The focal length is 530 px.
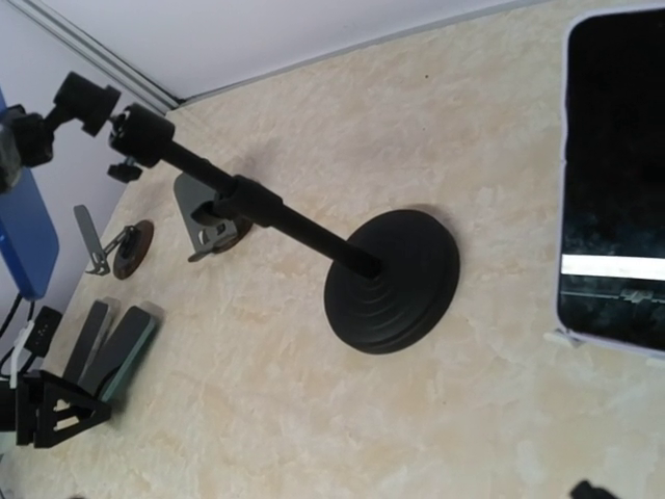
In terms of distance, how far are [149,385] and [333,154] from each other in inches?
12.41

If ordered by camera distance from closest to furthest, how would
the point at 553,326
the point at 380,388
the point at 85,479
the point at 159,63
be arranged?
the point at 553,326 < the point at 380,388 < the point at 85,479 < the point at 159,63

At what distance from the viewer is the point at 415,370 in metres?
0.344

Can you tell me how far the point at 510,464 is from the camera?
0.272 metres

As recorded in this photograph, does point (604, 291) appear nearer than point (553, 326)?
Yes

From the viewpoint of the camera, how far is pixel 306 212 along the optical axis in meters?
0.506

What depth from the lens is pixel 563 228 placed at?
234mm

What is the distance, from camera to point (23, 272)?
23.7 centimetres

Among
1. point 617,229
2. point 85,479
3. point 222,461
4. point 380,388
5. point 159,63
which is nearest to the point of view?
point 617,229

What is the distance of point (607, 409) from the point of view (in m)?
0.252

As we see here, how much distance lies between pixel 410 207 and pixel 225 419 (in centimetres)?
23.9

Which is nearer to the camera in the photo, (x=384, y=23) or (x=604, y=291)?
(x=604, y=291)

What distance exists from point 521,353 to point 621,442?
0.079m

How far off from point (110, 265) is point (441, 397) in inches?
24.24

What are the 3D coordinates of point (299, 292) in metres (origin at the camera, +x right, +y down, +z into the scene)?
(-0.024, 0.037, 0.457)

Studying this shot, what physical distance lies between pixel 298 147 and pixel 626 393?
41.7cm

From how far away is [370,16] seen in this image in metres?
0.579

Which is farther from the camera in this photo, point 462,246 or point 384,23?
point 384,23

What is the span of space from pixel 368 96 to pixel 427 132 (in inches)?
4.37

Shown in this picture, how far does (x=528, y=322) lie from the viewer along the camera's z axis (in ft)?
1.003

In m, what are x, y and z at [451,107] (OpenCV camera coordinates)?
(0.106, -0.122, 0.439)

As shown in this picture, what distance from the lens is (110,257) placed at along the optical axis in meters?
0.796

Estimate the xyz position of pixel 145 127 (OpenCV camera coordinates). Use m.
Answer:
(-0.091, -0.061, 0.253)
